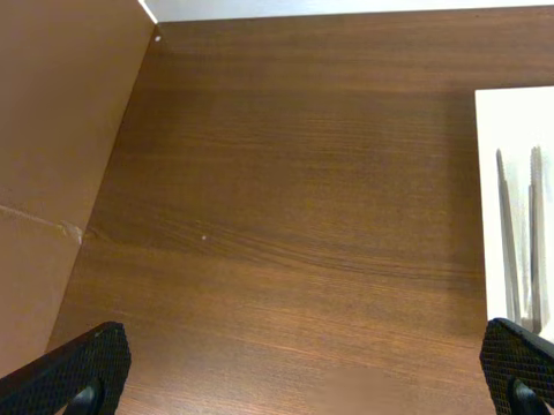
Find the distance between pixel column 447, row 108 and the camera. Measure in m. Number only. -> 0.502
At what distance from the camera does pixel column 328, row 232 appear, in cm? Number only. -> 50.0
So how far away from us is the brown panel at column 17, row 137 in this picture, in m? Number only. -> 0.513
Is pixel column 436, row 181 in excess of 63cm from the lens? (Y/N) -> N.
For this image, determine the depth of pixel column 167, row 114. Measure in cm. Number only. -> 65.4
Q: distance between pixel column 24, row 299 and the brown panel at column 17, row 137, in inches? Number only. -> 8.6
